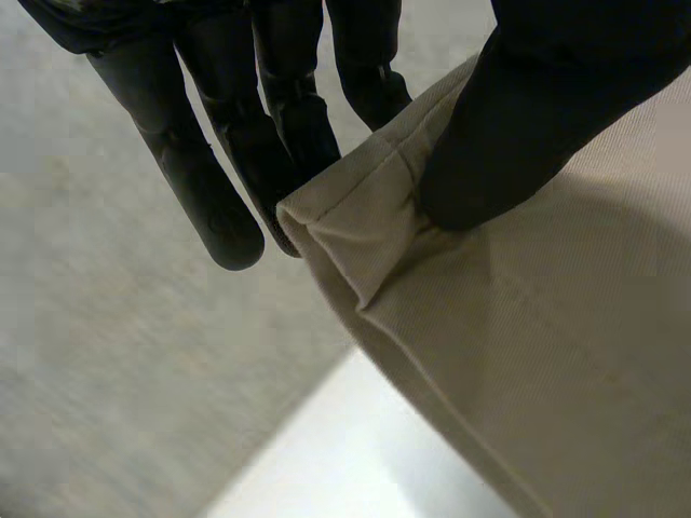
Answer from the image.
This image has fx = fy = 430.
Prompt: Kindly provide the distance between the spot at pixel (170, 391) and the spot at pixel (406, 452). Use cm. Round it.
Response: Close to 33 centimeters.

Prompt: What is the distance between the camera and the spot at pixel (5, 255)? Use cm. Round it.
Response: The depth is 48 centimeters.

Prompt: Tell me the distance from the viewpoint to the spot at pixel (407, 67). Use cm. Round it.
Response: The spot at pixel (407, 67) sits about 59 centimeters away.

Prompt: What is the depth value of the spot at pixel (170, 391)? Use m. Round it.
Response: Looks like 0.52 meters.

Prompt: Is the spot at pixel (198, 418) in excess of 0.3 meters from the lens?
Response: Yes

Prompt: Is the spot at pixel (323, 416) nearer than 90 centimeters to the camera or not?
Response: Yes

